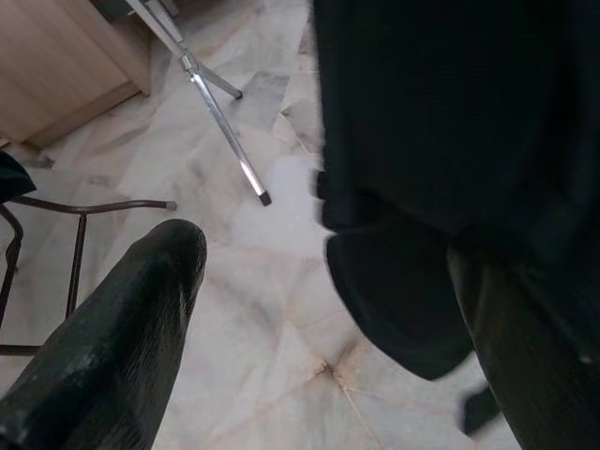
(1) is the camera less than 20 inches away from the spot at pixel x=77, y=273
Answer yes or no.
Solution: no
(2) How far does the camera sit from the spot at pixel x=218, y=82?
Solution: 40.2 inches
(3) Is the distance from the camera to the spot at pixel x=291, y=392 greater than the distance to the spot at pixel x=260, y=184? Answer yes or no.
Solution: no
(4) I need to know if the spot at pixel x=171, y=254 is closer than 4 inches to the camera. Answer yes or no.
Solution: yes
(5) What's the depth of the spot at pixel x=517, y=410 in this frame?
Solution: 2.9 inches
(6) Estimate the camera's range to the spot at pixel x=264, y=419.
Solution: 28.8 inches
